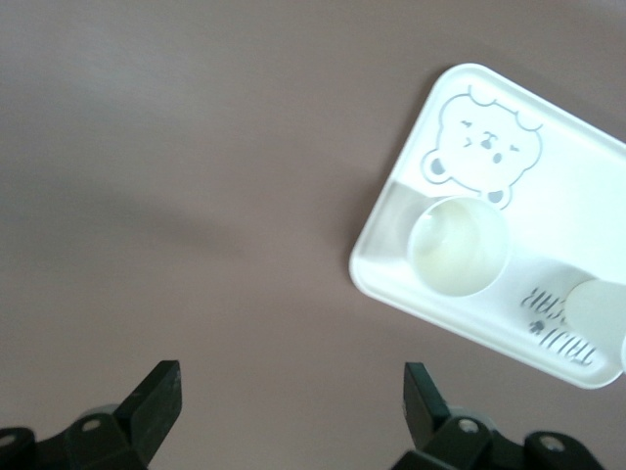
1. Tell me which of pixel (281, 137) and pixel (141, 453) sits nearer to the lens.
Pixel (141, 453)
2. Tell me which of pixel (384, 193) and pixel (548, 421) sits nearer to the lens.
Pixel (384, 193)
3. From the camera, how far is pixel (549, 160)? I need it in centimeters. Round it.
Roughly 35 cm
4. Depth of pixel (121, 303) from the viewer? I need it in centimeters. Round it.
Roughly 35 cm
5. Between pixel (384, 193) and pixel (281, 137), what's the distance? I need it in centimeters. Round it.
Roughly 10 cm
